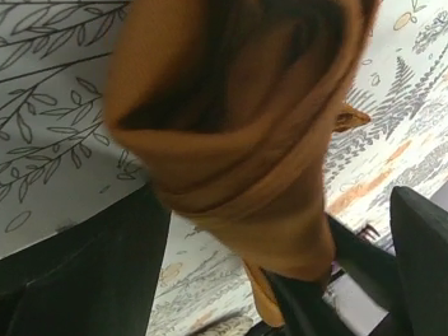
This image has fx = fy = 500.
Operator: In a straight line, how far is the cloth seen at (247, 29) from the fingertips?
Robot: 6.5 centimetres
